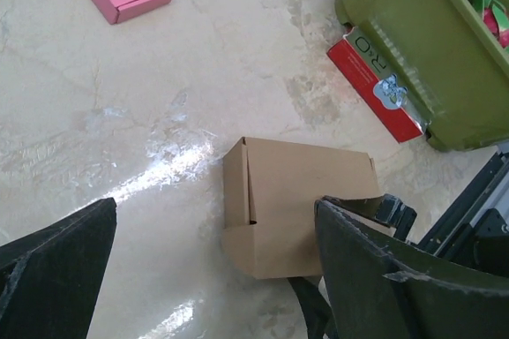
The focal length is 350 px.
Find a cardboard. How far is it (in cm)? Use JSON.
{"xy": [274, 180], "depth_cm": 35.0}
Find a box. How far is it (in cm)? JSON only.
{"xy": [366, 70], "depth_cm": 50.2}
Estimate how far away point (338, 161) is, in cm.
39.1
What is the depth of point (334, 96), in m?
0.508
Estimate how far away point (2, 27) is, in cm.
34.1
